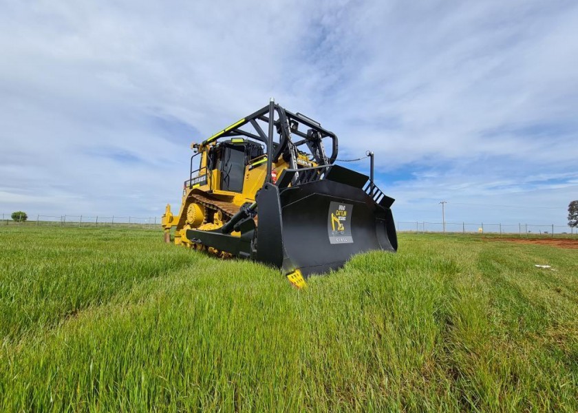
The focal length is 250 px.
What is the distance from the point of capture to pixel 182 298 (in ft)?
6.98

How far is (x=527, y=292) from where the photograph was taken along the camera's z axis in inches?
102

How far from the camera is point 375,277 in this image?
264cm

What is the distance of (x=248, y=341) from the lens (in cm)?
142

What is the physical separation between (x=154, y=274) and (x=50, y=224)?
197 ft

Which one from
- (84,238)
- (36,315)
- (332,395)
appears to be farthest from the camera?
(84,238)

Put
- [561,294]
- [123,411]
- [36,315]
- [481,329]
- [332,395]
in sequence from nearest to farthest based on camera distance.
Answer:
[123,411]
[332,395]
[481,329]
[36,315]
[561,294]

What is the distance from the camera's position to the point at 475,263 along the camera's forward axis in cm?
508

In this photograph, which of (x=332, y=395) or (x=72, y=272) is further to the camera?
(x=72, y=272)

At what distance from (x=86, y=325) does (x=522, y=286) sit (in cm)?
411

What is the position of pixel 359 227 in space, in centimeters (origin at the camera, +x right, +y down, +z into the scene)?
(142, 42, 512)

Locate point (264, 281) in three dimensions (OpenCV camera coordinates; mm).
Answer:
(-263, 811, 2736)

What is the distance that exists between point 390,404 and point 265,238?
264 centimetres

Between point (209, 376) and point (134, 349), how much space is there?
445 millimetres

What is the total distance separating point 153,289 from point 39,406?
76.0 inches

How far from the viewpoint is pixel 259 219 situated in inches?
143

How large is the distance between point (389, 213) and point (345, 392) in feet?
16.0

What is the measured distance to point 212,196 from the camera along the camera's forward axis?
6.56 metres

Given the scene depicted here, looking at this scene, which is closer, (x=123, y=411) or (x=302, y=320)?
(x=123, y=411)

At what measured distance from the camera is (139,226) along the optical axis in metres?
51.2

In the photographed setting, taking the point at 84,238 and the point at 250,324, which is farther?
the point at 84,238

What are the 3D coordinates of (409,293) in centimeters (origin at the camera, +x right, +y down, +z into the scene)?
(98, 71, 207)

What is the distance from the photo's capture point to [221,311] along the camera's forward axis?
5.87 feet
